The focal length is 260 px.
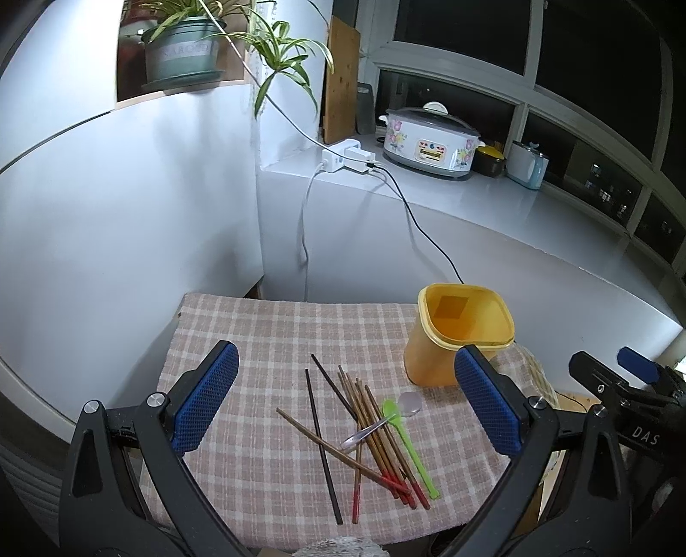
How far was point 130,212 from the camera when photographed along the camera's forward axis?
288 mm

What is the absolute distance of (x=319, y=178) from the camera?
0.529m

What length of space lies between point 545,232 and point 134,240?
0.819 meters

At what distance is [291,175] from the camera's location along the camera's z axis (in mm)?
540

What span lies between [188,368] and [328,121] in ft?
2.494

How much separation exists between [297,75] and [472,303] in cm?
42.4

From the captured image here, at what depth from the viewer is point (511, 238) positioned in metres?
0.437

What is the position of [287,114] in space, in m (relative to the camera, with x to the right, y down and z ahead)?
(-0.139, -0.386, 0.558)

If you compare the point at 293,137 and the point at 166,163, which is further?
the point at 293,137

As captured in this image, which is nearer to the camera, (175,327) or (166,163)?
(166,163)

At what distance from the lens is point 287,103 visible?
53.9 cm

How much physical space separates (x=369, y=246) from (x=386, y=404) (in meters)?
0.336

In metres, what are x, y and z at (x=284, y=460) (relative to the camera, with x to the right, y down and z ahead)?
(-0.078, 0.248, 0.274)

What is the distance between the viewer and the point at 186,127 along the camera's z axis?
1.072 feet

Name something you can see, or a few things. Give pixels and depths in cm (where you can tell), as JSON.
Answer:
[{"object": "clear spoon", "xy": [386, 418]}, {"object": "green plastic spoon", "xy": [407, 446], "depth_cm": 30.3}, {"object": "checked cloth", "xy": [257, 343], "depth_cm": 41.5}, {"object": "empty yellow tub", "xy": [461, 334]}, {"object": "potted plant", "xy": [185, 47]}]

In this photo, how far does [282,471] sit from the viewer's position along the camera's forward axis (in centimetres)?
26.3

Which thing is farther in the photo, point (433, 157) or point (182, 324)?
point (433, 157)

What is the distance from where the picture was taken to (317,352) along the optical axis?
0.420 m
